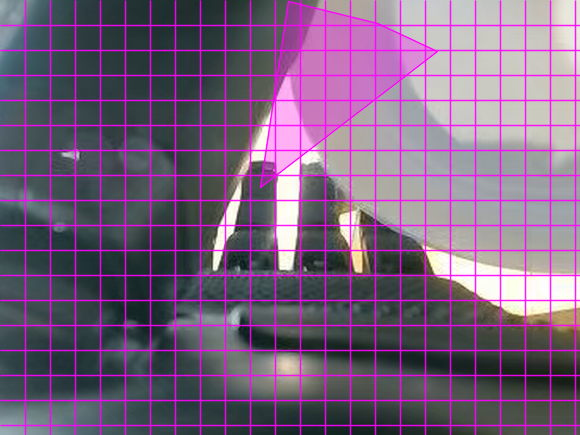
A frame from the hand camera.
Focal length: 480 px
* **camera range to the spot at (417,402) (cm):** 6
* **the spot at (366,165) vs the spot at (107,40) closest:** spot at (107,40)
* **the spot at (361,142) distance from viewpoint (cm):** 14
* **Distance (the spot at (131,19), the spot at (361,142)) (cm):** 9
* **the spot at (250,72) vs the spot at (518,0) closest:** spot at (250,72)
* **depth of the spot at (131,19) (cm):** 6
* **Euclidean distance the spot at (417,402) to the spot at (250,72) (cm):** 4
